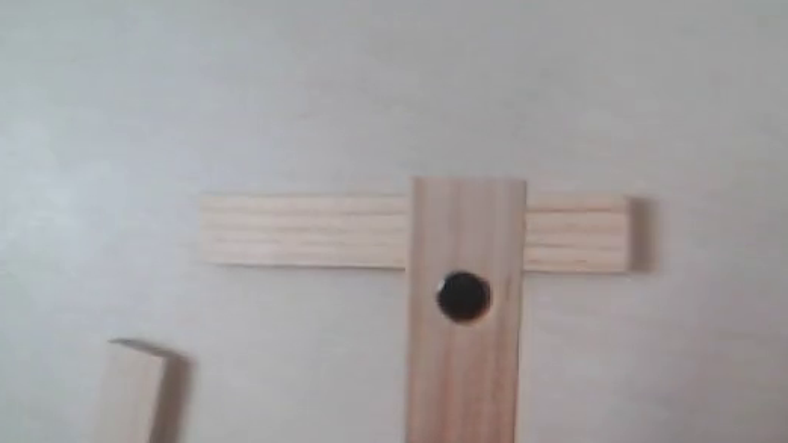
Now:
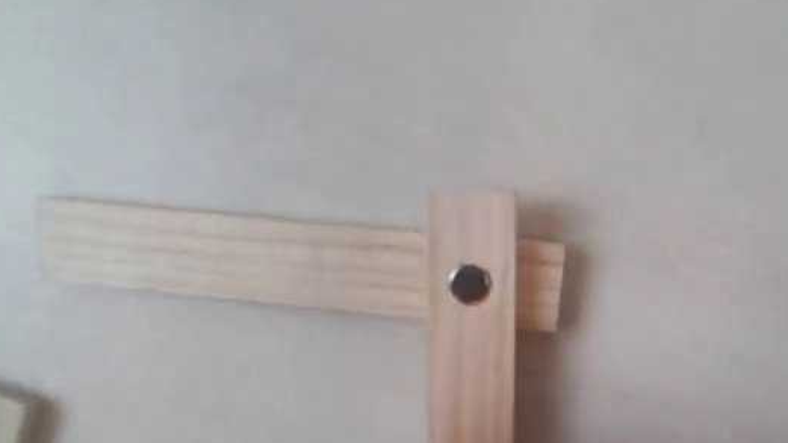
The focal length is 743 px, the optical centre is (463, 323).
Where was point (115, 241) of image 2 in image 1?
[256, 223]
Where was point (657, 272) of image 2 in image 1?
[715, 214]
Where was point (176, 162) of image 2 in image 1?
[300, 157]
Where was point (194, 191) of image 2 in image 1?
[315, 179]
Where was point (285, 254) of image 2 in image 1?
[391, 223]
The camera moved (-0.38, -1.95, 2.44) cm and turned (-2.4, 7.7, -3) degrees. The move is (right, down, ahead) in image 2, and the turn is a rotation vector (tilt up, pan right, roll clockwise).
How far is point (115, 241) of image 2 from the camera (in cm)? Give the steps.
In image 1: (256, 223)
Lens distortion: small
With the camera's turn undone = (256, 223) rotated by (2.4, -7.7, 3) degrees = (148, 171)
Parallax in y = 171 - 241 = -70 px
Pixels from centre = 171 - 323 = -152 px
Depth = (focal length * move down - pixels from centre * move ahead) / parallax = (743 * (-1.95) - (-152) * 2.44) / (-70) = (-1448.85 - (-370.88)) / (-70) = -1077.97 / (-70) = 15.4 cm
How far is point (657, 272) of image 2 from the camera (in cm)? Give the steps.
In image 1: (715, 214)
Lens distortion: small
With the camera's turn undone = (715, 214) rotated by (2.4, -7.7, 3) degrees = (615, 197)
Parallax in y = 197 - 272 = -75 px
Pixels from centre = 197 - 323 = -126 px
Depth = (focal length * move down - pixels from centre * move ahead) / parallax = (743 * (-1.95) - (-126) * 2.44) / (-75) = (-1448.85 - (-307.44)) / (-75) = -1141.41 / (-75) = 15.2 cm
